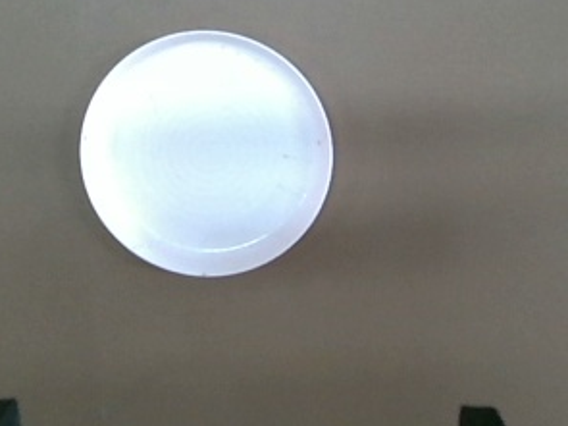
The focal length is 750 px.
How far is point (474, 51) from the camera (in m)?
0.56
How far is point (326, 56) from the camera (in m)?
0.55
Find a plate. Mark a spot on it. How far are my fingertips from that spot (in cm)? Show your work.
Where the fingertips would meet: at (246, 423), depth ≈ 16.4 cm
Plate: at (206, 143), depth ≈ 56.2 cm
Ahead = object depth − fingertip depth = 56.2 − 16.4 = 39.8 cm
Right of the fingertips ≈ -5.6 cm
Down from the fingertips ≈ -6.6 cm
Straight-line distance = √(ahead² + right² + down²) = √(39.8² + (-5.6)² + (-6.6)²) = 40.7 cm
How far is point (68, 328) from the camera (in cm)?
59.4
